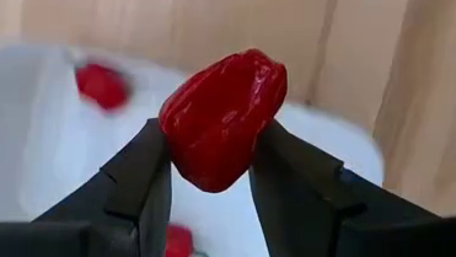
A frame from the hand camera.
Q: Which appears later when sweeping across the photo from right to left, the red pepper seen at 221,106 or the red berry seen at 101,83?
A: The red berry.
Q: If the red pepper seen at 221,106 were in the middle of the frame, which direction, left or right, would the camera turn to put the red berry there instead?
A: Left.
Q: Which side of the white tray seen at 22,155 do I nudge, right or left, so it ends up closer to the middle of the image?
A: Left.
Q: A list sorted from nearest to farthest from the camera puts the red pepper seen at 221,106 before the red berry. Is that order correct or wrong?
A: Correct.
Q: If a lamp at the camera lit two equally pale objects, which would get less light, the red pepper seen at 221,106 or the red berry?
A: The red berry.
